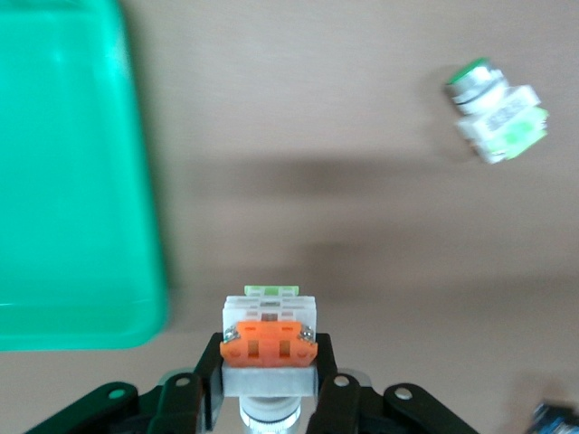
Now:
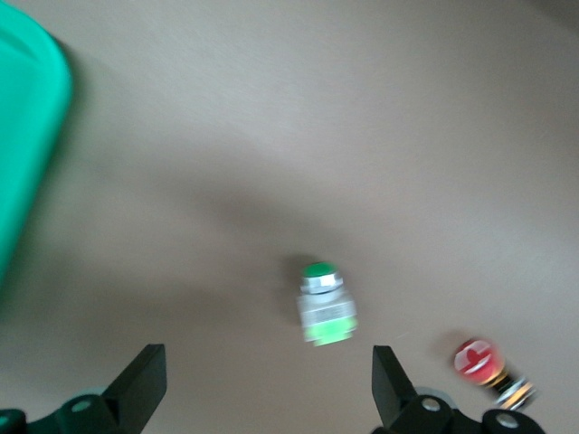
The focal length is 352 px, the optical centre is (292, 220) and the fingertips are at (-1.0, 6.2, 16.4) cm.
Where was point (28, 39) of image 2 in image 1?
out of view
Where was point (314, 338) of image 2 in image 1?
[500, 153]
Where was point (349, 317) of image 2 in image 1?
[534, 106]
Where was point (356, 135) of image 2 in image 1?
out of view
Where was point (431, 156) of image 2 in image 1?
out of view
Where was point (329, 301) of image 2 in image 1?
[497, 101]
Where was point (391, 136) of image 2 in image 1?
out of view
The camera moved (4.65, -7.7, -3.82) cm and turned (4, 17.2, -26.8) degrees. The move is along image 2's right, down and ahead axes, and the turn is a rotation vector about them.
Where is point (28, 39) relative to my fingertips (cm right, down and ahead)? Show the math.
Same point in image 1: out of view, so can't triangulate
Depth by eye: about 21.5 cm
Right of the camera: about -16.3 cm
Down from the camera: about -11.2 cm
Offset = (right, down, depth) - fingertips = (-16.3, -11.2, 21.5) - (-1.0, 6.2, 16.4) = (-15.3, -17.4, 5.1) cm
Between the fingers? no
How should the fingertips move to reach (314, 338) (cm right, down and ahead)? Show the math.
Same point in image 1: (500, 153)
Lens distortion: small
Corrected for the turn = (500, 153) rotated by (-4, -17.2, 26.8) degrees = (380, 250)
Parallax in y = 250 - 338 = -88 px
Pixels from centre = 250 - 220 = 30 px
Depth = (focal length * move down - pixels from centre * move ahead) / parallax = (352 * (-7.7) - 30 * (-3.82)) / (-88) = (-2710.4 - (-114.6)) / (-88) = -2595.8 / (-88) = 29.5 cm
Right of the camera = (x - centre x) * depth / focal length = (314 - 292) * 29.5 / 352 = 1.8 cm
Down from the camera = (y - centre y) * depth / focal length = (338 - 220) * 29.5 / 352 = 9.9 cm
Offset = (right, down, depth) - fingertips = (1.8, 9.9, 29.5) - (-1.0, 6.2, 16.4) = (2.8, 3.7, 13.1) cm
Between the fingers? no
